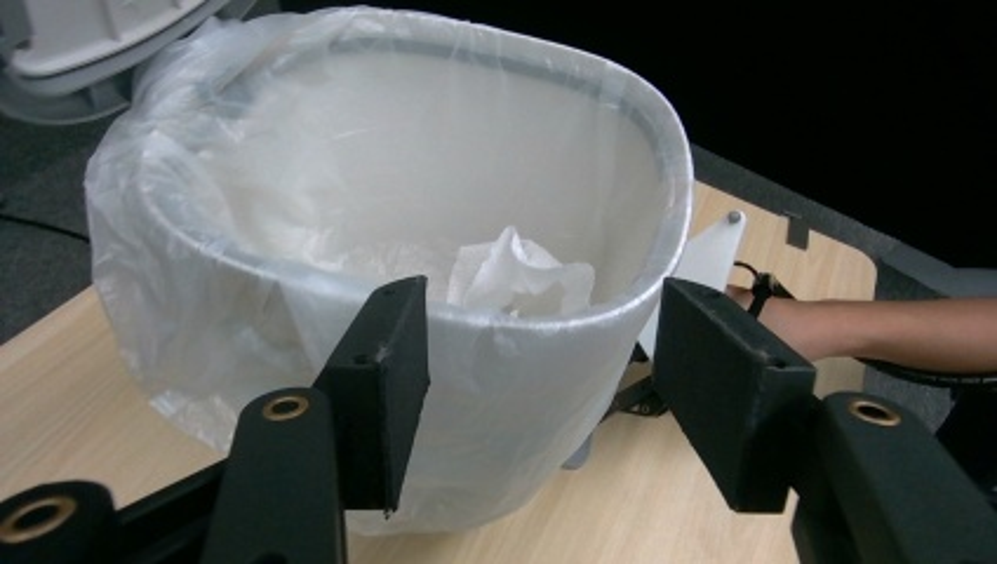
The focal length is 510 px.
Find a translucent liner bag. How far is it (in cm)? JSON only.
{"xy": [346, 149], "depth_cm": 29.3}
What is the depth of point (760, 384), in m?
0.071
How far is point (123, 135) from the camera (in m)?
0.184
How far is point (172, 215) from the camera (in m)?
0.164
